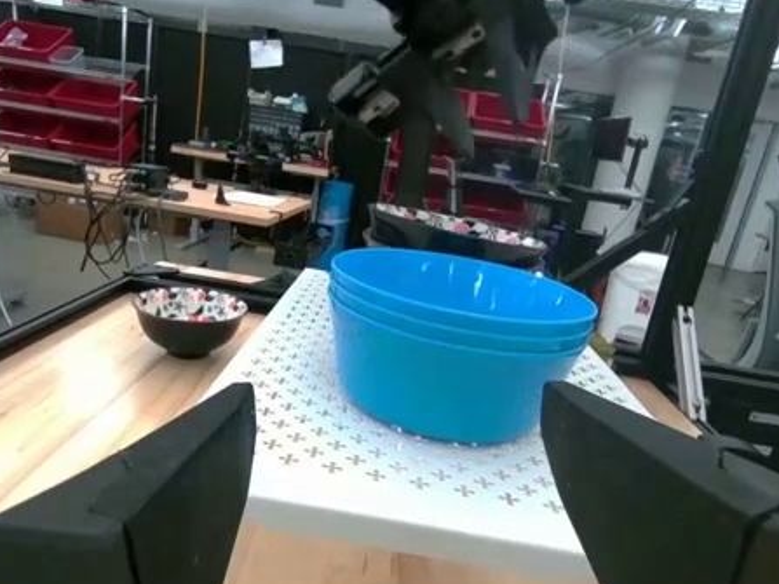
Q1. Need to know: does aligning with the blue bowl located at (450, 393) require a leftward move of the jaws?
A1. no

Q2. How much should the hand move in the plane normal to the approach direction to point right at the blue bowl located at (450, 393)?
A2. right by 2.8 centimeters and down by 5.0 centimeters

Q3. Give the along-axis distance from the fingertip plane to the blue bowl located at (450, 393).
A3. about 10.1 centimeters

